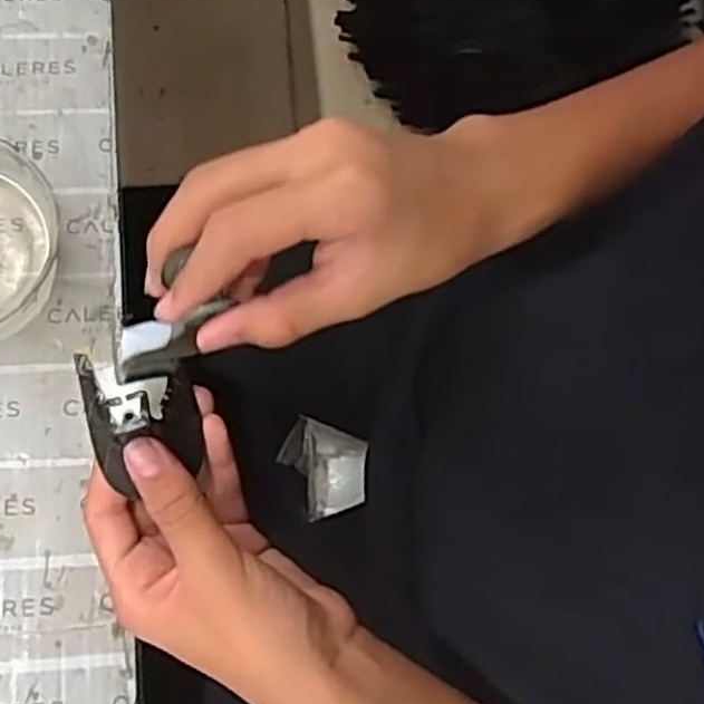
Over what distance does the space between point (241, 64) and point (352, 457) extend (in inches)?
40.68

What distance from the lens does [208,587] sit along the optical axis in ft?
1.064

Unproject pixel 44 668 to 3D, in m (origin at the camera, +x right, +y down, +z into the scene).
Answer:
(-0.170, 0.172, 0.435)

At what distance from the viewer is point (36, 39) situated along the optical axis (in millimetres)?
502

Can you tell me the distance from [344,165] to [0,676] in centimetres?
34.0

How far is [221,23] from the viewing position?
1473mm

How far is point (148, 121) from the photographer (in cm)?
138.2

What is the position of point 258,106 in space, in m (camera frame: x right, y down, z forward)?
(-0.178, -0.451, 1.452)

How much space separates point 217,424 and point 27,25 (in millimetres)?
332

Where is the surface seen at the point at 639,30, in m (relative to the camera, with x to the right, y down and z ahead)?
(0.474, -0.558, 1.484)

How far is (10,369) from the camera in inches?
18.07

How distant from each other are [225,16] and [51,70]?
107.9 cm

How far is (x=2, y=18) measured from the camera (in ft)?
1.641

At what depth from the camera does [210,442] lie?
35.2cm

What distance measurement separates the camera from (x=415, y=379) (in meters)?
0.495

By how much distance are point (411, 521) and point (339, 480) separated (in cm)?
19.5

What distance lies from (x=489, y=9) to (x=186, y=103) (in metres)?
0.528

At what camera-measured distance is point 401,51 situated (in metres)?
1.370
